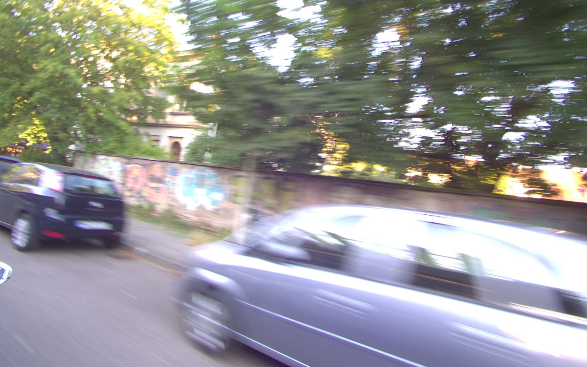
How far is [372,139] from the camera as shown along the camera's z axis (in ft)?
20.3

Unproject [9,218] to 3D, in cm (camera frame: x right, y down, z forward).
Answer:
(-514, 47, 545)

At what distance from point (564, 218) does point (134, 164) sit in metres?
13.0

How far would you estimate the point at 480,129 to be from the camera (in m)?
4.77

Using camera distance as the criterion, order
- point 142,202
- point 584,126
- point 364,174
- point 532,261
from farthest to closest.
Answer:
point 364,174, point 142,202, point 584,126, point 532,261

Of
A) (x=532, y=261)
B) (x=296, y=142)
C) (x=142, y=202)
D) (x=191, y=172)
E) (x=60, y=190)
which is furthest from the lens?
(x=142, y=202)

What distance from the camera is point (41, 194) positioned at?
16.7 feet

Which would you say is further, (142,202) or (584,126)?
(142,202)

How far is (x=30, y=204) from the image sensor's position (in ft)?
16.7

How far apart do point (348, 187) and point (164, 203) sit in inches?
270

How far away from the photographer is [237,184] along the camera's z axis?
9147mm

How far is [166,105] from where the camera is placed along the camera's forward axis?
17.5 meters

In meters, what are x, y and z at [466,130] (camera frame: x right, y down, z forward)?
(2.78, -0.96, 4.90)

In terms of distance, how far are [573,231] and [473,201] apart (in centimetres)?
156

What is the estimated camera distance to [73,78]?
12.1 metres

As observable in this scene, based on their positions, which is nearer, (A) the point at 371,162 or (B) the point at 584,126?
(B) the point at 584,126

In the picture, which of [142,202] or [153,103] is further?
[153,103]

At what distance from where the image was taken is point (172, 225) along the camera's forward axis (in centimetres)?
998

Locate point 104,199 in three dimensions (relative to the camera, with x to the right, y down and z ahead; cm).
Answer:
(-368, 15, 582)

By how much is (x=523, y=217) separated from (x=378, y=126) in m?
3.12

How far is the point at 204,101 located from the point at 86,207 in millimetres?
2908

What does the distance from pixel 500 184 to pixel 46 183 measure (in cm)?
961

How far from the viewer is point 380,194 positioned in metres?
6.95
